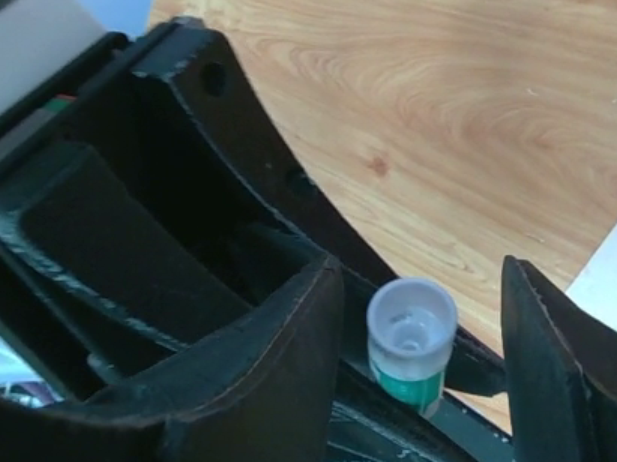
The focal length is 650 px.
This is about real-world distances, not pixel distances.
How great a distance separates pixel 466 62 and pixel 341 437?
30.7 centimetres

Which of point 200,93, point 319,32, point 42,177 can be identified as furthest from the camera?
point 319,32

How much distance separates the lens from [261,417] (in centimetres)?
8.2

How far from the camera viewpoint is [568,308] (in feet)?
0.340

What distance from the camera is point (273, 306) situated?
0.374 feet

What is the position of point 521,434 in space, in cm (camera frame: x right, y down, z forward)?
(3.8, 3.6, 11.0)

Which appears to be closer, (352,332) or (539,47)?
(352,332)

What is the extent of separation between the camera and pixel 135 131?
148 mm

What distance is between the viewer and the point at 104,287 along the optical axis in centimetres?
12.9

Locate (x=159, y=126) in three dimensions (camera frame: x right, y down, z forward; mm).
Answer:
(-32, -24, 151)

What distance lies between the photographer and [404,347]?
135mm

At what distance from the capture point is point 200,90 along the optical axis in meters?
0.144

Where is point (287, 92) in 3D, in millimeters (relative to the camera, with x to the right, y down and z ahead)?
(-15, -113, 529)

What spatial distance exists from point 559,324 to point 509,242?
0.987 feet

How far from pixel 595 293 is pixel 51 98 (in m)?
0.300

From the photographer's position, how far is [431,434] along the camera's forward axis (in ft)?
0.496

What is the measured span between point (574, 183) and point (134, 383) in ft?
1.062

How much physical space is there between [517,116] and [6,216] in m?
0.323

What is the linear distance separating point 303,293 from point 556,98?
0.297 m

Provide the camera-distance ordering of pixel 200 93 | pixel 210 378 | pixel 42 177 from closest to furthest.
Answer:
pixel 210 378
pixel 42 177
pixel 200 93

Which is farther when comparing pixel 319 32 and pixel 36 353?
pixel 319 32

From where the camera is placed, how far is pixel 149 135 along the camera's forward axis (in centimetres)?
15.0

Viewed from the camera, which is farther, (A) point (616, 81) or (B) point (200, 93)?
(A) point (616, 81)
